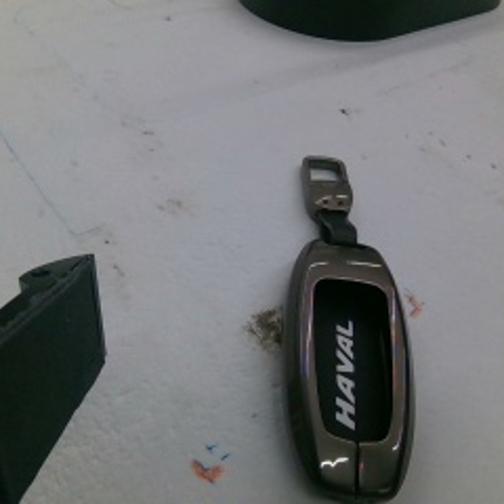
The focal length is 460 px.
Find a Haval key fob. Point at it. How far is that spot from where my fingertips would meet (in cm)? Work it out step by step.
Where the fingertips would meet: pixel (301, 282), depth ≈ 11.4 cm
Haval key fob: pixel (347, 351), depth ≈ 15.1 cm
Forward = object depth - fingertip depth = 15.1 - 11.4 = 3.7 cm
Right of the fingertips ≈ 1.8 cm
Down from the fingertips ≈ 2.5 cm
Total distance = √(forward² + right² + down²) = √(3.7² + 1.8² + 2.5²) = 4.8 cm
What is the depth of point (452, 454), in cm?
14.4
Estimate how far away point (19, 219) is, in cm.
18.7
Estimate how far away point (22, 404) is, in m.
0.065
